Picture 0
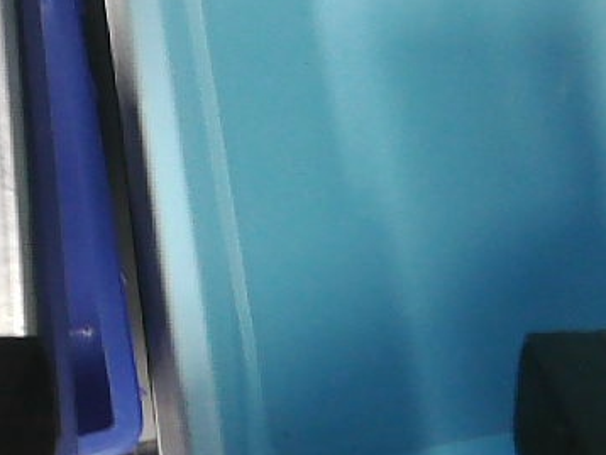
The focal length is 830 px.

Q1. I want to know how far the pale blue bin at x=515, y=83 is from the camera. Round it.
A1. 8 in.

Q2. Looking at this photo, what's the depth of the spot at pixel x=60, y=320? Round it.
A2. 9 in.

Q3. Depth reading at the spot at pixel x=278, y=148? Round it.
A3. 8 in.

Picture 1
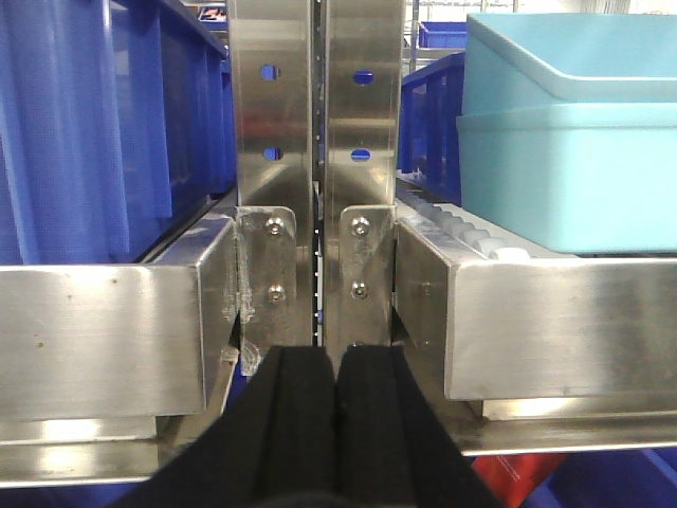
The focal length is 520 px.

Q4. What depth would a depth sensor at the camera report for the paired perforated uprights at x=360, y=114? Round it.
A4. 13 in.

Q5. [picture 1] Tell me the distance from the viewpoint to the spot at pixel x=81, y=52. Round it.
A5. 10 in.

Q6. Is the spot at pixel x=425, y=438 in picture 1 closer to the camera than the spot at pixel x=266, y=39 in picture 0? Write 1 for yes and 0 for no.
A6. 1

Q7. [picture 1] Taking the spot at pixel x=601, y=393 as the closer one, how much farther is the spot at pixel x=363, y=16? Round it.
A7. 2 in.

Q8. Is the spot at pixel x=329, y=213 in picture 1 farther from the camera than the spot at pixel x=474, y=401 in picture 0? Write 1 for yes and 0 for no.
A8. 1

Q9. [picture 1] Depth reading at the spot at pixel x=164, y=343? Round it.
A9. 9 in.

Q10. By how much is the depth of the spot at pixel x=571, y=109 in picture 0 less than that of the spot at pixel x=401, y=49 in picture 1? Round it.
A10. 4 in.

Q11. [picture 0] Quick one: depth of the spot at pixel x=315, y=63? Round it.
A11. 8 in.

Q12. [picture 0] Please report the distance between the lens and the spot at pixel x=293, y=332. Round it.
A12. 8 in.

